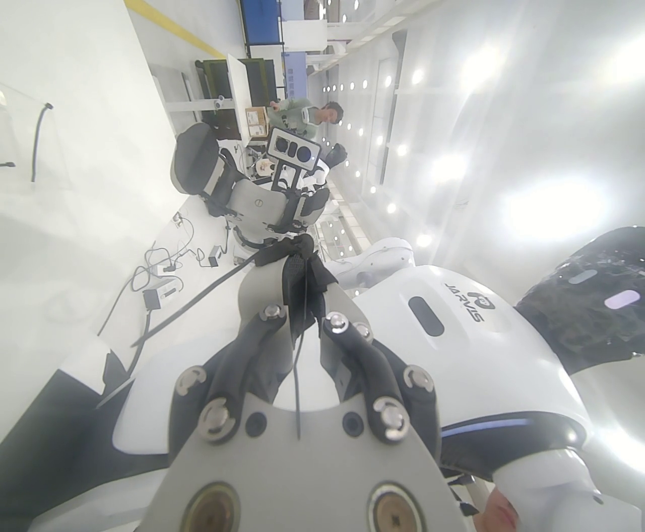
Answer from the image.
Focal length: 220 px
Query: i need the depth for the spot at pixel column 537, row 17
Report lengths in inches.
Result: 106.9 inches
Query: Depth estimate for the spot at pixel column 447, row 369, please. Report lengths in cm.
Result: 27.2 centimetres
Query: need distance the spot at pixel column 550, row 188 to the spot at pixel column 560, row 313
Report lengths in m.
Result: 3.746 metres
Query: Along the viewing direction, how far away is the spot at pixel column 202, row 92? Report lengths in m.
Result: 2.524 metres
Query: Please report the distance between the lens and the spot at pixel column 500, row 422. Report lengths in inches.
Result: 9.6 inches
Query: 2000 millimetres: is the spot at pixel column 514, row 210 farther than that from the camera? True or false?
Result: True
